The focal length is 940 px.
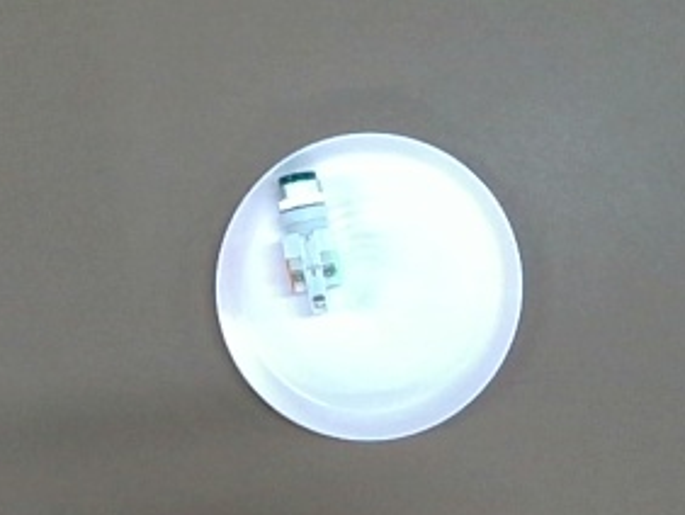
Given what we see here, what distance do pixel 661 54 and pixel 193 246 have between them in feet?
0.999

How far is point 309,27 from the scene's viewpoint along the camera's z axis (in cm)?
58.9

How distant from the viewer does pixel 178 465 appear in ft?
1.912

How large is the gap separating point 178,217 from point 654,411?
0.318m

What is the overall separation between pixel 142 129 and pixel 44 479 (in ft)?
0.750

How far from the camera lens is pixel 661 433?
58.0 cm

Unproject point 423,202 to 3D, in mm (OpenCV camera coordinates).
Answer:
(49, -32, 583)

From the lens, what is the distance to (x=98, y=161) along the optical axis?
58.8 cm

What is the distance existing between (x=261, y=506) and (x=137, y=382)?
11.1 cm

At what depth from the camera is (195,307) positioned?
585 mm

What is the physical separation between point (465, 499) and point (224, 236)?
222mm

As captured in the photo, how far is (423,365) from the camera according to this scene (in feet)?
1.912

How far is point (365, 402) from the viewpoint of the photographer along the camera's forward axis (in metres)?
0.581

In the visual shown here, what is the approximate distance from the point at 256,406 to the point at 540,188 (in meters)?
0.220

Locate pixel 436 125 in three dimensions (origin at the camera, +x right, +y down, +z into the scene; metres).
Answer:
(0.056, -0.078, 0.587)

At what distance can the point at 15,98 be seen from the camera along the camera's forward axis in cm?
59.0

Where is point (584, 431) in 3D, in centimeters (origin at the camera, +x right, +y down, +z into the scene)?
(15.0, 10.9, 58.1)

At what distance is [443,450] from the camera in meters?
0.582
